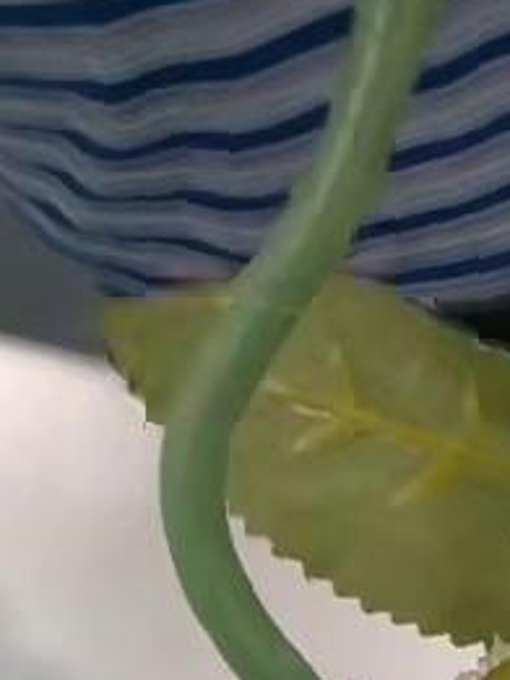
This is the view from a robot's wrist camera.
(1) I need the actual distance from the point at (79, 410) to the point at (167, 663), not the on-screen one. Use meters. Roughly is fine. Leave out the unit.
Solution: 0.15
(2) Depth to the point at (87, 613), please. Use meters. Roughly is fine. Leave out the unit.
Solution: 0.52
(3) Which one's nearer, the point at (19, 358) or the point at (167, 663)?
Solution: point at (167, 663)
